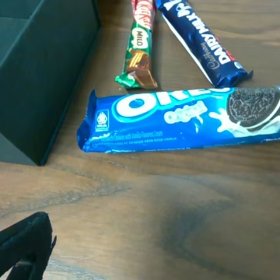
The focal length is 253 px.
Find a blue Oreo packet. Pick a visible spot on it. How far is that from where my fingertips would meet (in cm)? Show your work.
Where the fingertips would meet: pixel (169, 231), depth ~ 9.5 cm
Blue Oreo packet: pixel (200, 117), depth ~ 18.4 cm
Ahead = object depth - fingertip depth = 18.4 - 9.5 = 8.9 cm
Right of the fingertips ~ 2.2 cm
Down from the fingertips ~ -5.1 cm
Total distance = sqrt(ahead**2 + right**2 + down**2) = sqrt(8.9**2 + 2.2**2 + (-5.1)**2) = 10.5 cm
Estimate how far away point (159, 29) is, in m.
0.287
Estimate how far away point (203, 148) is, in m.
0.211
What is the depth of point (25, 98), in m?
0.174
